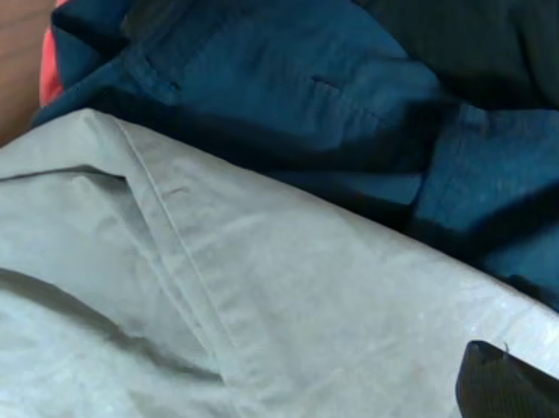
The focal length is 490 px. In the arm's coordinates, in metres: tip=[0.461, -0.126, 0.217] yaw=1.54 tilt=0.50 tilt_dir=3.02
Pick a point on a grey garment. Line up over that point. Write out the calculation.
Grey garment: at (215, 334)
Where the gripper would land: (200, 301)
Offset right in the image: about 0.006 m
Offset up in the image: about -0.015 m
Image right, in the arm's axes = (cos(yaw), sin(yaw)) = (cos(1.54), sin(1.54)) = (0.031, 1.000)
Image up, in the arm's axes = (-sin(yaw), cos(yaw)) = (-1.000, 0.031)
Move = offset right * image right + offset up * image up = 0.006 * (0.031, 1.000) + (-0.015) * (-1.000, 0.031) = (0.015, 0.006) m
Target = tip + move = (0.461, -0.126) + (0.015, 0.006) = (0.476, -0.120) m
Length of the move = sqrt(0.015^2 + 0.006^2) = 0.016 m
Lined up to begin with (within 0.02 m)? 0.016 < 0.02, so yes
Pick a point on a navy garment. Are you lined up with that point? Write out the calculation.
Navy garment: at (219, 50)
Where the gripper would land: (200, 301)
Offset right in the image: about 0.010 m
Offset up in the image: about 0.130 m
Image right, in the arm's axes = (cos(yaw), sin(yaw)) = (cos(1.54), sin(1.54)) = (0.031, 1.000)
Image up, in the arm's axes = (-sin(yaw), cos(yaw)) = (-1.000, 0.031)
Move = offset right * image right + offset up * image up = 0.010 * (0.031, 1.000) + 0.130 * (-1.000, 0.031) = (-0.130, 0.014) m
Target = tip + move = (0.461, -0.126) + (-0.130, 0.014) = (0.331, -0.112) m
Length of the move = sqrt((-0.130)^2 + 0.014^2) = 0.131 m
Lined up (within 0.02 m)? 0.131 >= 0.02, so no
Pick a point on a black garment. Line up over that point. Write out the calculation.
Black garment: at (525, 27)
Where the gripper would land: (200, 301)
Offset right in the image: about 0.214 m
Offset up in the image: about 0.169 m
Image right, in the arm's axes = (cos(yaw), sin(yaw)) = (cos(1.54), sin(1.54)) = (0.031, 1.000)
Image up, in the arm's axes = (-sin(yaw), cos(yaw)) = (-1.000, 0.031)
Move = offset right * image right + offset up * image up = 0.214 * (0.031, 1.000) + 0.169 * (-1.000, 0.031) = (-0.162, 0.219) m
Target = tip + move = (0.461, -0.126) + (-0.162, 0.219) = (0.299, 0.093) m
Length of the move = sqrt((-0.162)^2 + 0.219^2) = 0.272 m
Lined up to begin with (within 0.02 m)? 0.272 >= 0.02, so no
